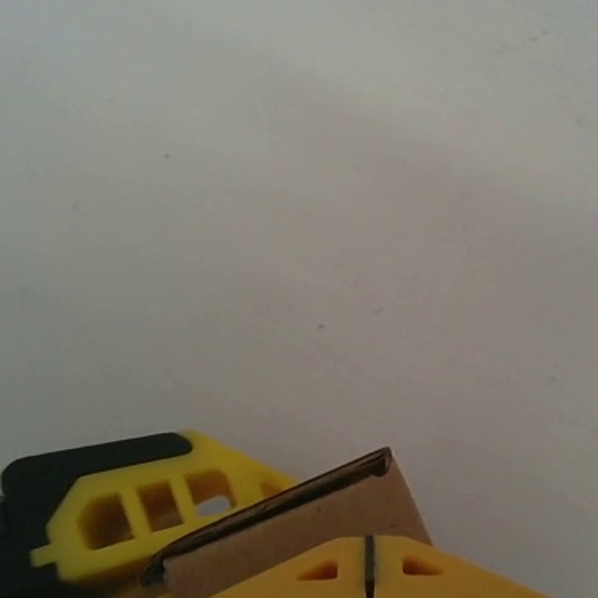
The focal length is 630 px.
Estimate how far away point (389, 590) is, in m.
0.074
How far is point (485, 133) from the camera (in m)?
0.202
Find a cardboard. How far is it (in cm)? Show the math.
Location: (362, 498)
Endpoints: (173, 594), (409, 493)
Apparent size = sqrt((409 - 173)**2 + (594 - 493)**2) = 257 px
Actual size ~ 5.0 cm
Depth = focal length * actual size / apparent size = 630 * 5.0 / 257 = 12.3 cm
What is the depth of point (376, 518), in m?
0.129
